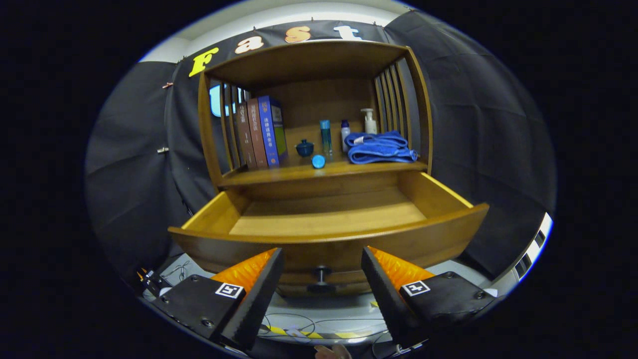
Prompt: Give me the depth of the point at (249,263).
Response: Approximately 107 millimeters

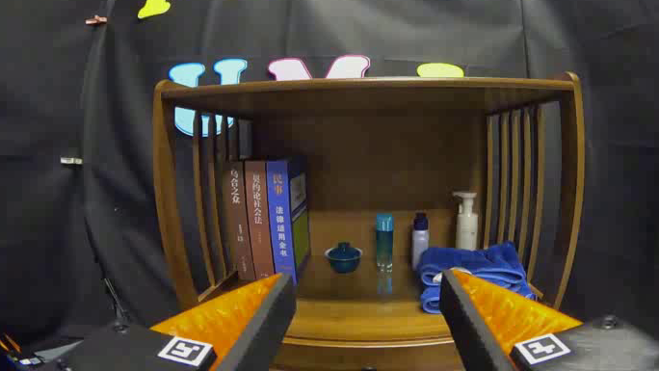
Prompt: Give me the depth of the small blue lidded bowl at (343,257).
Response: Approximately 712 millimeters

